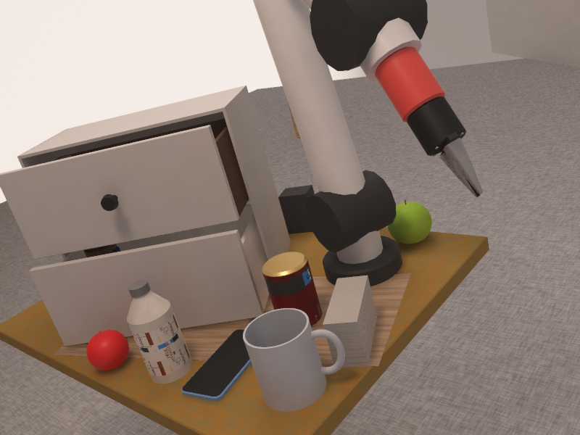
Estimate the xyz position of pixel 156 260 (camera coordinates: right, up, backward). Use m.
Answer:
(-0.221, -0.072, -0.959)

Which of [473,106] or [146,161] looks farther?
[473,106]

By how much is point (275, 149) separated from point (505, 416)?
123.20 inches

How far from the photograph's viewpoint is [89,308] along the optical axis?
3.338 feet

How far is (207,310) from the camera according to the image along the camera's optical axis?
987 mm

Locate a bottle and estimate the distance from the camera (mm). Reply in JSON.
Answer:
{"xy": [157, 334], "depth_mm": 852}

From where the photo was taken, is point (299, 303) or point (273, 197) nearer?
point (299, 303)

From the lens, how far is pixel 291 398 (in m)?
0.747

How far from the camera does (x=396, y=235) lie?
1.076m

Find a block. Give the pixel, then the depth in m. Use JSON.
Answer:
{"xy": [351, 320], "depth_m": 0.778}

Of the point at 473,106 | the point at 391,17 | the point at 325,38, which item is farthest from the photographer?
the point at 473,106

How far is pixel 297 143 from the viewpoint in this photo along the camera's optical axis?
4.316m

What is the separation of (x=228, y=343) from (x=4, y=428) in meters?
1.420

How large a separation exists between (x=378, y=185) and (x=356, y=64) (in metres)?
0.274

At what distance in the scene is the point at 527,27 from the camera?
4.803 m

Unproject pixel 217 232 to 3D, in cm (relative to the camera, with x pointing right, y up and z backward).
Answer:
(-14.3, -2.9, -113.5)

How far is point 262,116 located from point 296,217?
4434 millimetres

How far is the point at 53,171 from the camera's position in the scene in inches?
37.24

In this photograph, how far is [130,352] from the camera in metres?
0.994
